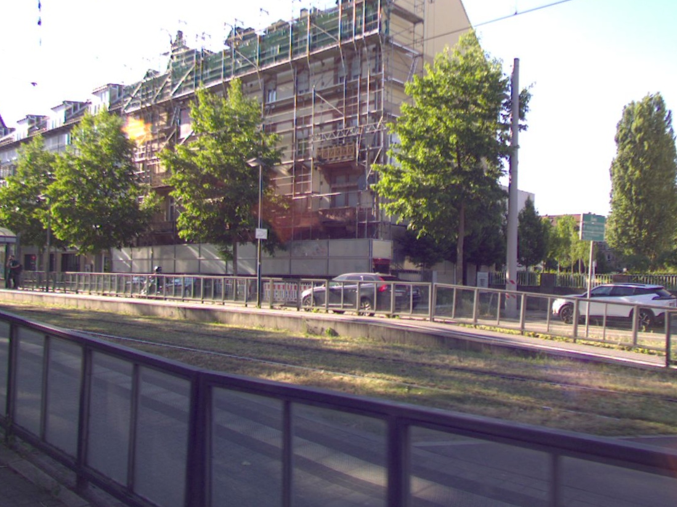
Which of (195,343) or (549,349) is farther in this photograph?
(195,343)

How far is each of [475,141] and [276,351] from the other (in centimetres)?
1634

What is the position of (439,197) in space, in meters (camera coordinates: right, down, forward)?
(3.98, -2.16, 24.11)

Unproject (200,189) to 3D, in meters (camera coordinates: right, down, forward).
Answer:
(-7.69, -3.47, 34.47)

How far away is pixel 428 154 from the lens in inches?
955

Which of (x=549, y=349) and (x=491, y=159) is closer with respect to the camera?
(x=549, y=349)

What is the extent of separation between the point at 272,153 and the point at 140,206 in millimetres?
21042

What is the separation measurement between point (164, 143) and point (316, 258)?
69.2ft

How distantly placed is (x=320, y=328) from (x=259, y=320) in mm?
2232

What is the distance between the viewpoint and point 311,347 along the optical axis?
11744 mm

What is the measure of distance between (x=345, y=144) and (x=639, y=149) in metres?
49.5

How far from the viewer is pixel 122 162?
44971 millimetres

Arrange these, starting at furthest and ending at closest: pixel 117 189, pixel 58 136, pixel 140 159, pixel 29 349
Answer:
1. pixel 58 136
2. pixel 140 159
3. pixel 117 189
4. pixel 29 349

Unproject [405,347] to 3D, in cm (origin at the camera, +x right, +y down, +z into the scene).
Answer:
(132, 182, 1218)

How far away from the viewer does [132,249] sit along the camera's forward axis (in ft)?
160

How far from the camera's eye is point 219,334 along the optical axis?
14.0 m

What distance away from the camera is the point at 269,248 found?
3671 centimetres

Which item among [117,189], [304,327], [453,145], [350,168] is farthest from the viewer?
[117,189]

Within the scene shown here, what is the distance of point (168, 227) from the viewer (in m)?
47.4

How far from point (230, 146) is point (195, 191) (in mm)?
3540

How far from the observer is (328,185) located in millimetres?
37508

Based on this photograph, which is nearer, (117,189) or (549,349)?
(549,349)

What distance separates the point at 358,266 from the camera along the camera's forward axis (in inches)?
1295
